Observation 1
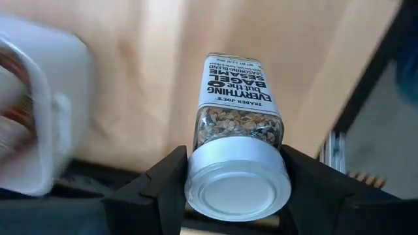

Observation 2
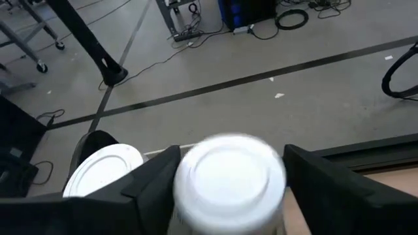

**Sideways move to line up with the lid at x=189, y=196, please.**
0.02 m to the left

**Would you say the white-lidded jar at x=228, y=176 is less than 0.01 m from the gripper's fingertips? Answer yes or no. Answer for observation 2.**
no

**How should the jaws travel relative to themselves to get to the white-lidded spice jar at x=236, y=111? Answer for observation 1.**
0.00 m to the right, then 0.03 m up, then 0.01 m back

